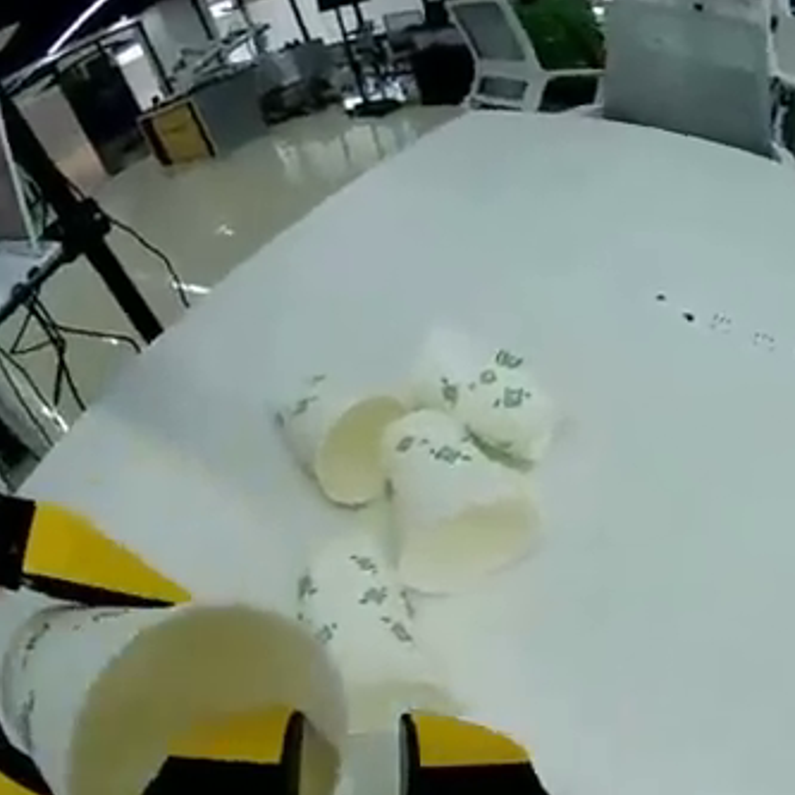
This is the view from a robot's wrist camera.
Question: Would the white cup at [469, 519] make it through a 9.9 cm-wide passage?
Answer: yes

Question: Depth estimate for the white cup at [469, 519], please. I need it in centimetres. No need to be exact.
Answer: ~24 cm

